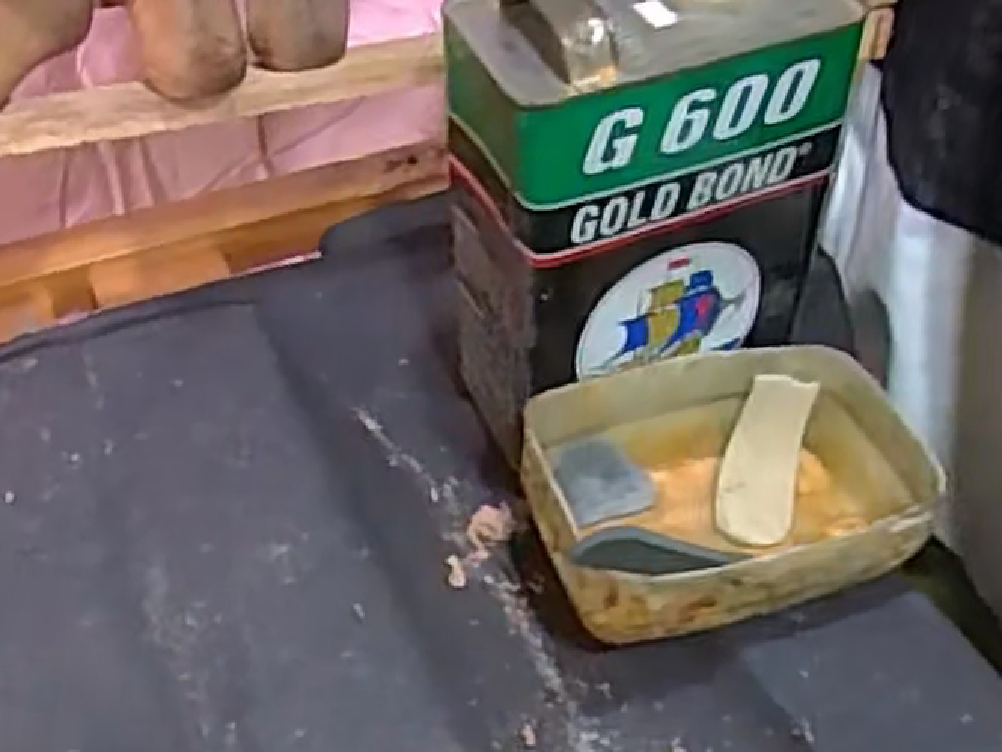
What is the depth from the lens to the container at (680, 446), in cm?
57.1
